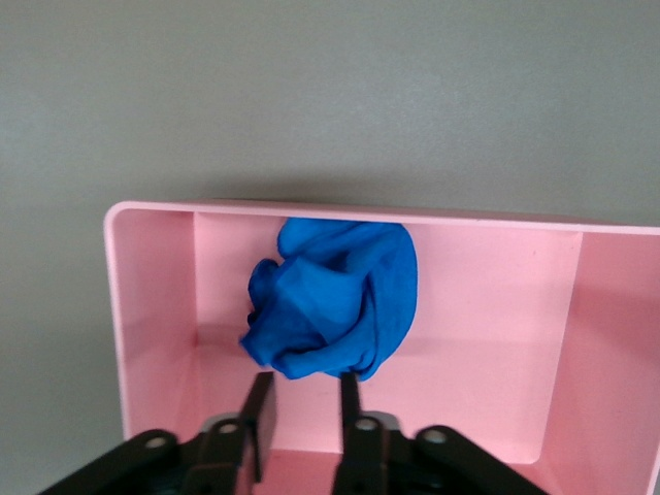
Tell me the sideways offset of the pink bin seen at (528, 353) relative to the end effector. Give it in centimeters. Answer in JSON. Count left as positive.
=> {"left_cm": -17.6}
Side of the blue material with respect to the end effector: left or right? Answer in JSON.
=> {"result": "right"}
Along the gripper's pointing direction, would the blue material lie beyond a 26 cm advance? Answer in JSON.
=> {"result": false}
I'd like the distance from the camera to the pink bin. Give it in centimeters. Answer in JSON.
=> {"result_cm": 33.1}
